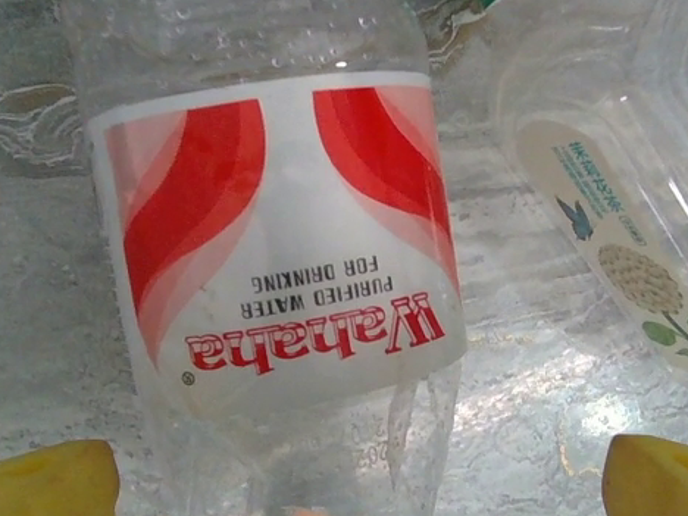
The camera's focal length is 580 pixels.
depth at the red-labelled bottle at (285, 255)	3.3 inches
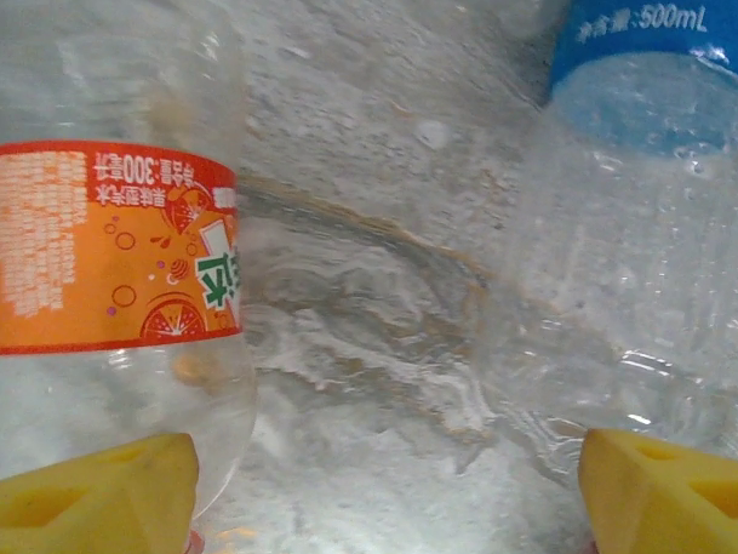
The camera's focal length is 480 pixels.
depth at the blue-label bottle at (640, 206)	6.9 inches
